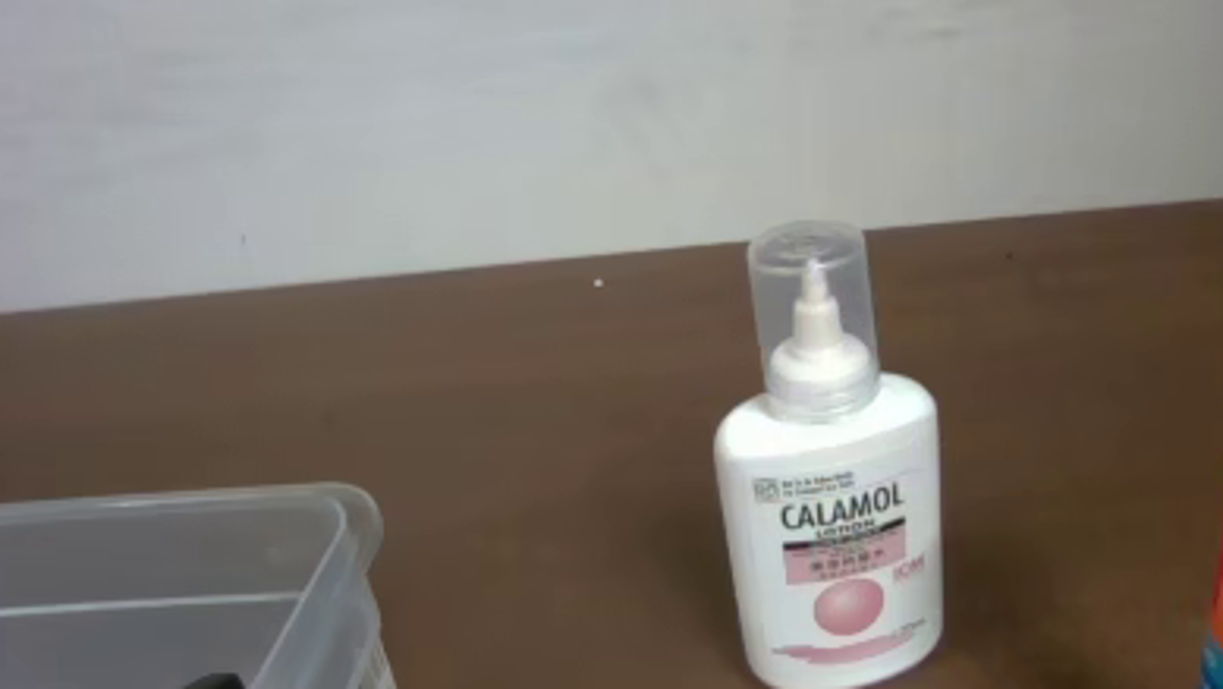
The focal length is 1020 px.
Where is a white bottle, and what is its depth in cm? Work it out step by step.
Location: (828, 448)
Edge pixels: (718, 463), (935, 452)
Apparent size = sqrt((935 - 718)**2 + (463 - 452)**2) = 217 px
Physical size ~ 6.1 cm
Depth = focal length * physical size / apparent size = 1020 * 6.1 / 217 = 28.7 cm
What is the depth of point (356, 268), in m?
0.645
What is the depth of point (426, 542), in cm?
40.3
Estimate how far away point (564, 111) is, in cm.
59.7
